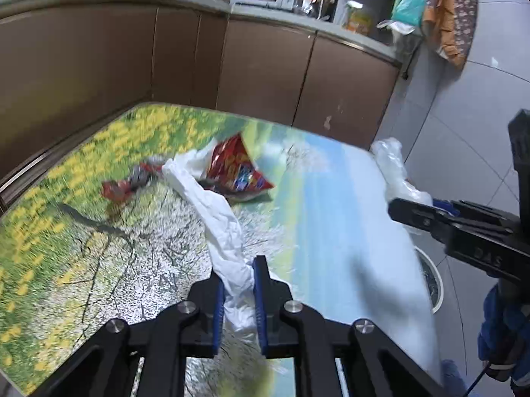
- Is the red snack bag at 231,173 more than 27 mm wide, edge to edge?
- yep
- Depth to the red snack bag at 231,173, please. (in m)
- Looks like 0.282 m.
